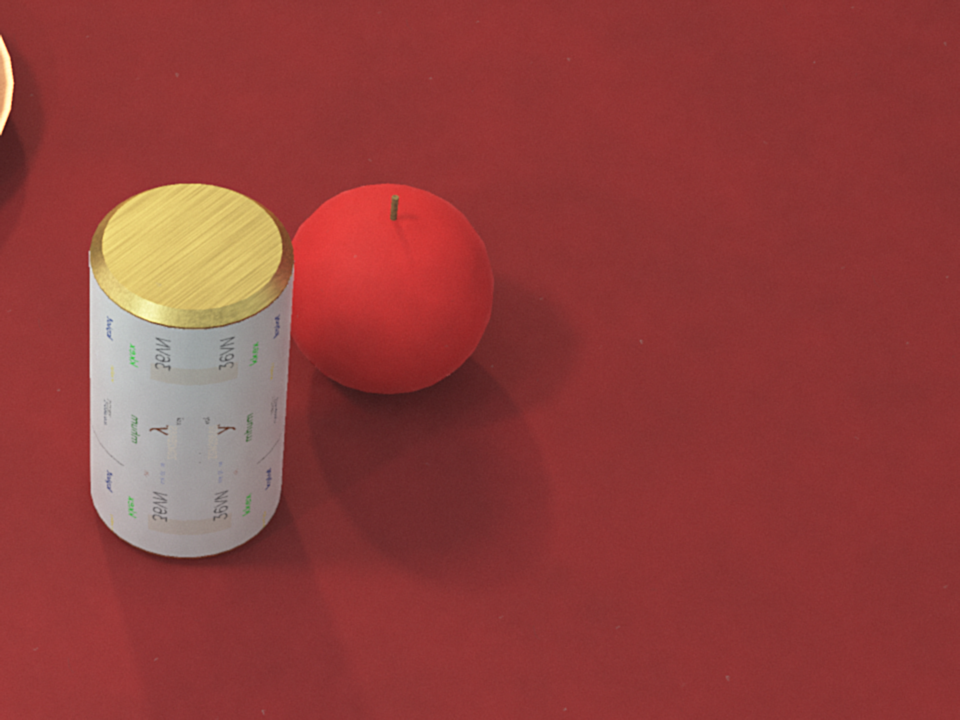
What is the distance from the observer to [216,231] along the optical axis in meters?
1.070

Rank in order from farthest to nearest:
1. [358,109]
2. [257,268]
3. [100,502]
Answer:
[358,109]
[100,502]
[257,268]

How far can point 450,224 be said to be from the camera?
1.162 metres

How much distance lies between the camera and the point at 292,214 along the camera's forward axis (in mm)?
1253

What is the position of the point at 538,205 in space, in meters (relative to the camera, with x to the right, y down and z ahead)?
(0.023, -0.059, 1.268)

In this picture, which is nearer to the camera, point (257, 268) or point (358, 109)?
point (257, 268)

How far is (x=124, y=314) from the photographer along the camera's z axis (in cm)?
105.0

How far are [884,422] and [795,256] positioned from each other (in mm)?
88

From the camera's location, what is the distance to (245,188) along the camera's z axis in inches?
49.63

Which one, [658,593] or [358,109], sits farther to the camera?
[358,109]

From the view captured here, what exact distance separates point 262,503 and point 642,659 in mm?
140

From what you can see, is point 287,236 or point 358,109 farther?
point 358,109

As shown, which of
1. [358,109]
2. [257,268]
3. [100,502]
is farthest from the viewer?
[358,109]

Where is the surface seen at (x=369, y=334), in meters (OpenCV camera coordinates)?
(-0.038, -0.009, 1.146)

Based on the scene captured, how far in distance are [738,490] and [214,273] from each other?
0.226 meters

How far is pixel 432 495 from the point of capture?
1161mm

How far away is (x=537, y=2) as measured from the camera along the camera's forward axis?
4.431 ft

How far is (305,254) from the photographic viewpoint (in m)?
1.158

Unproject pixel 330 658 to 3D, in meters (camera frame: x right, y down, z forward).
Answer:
(-0.050, 0.100, 1.107)

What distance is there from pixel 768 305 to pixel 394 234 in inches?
6.58

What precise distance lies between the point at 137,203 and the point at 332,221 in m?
0.102

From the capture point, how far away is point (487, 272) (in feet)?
3.836

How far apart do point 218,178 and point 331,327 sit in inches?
5.34
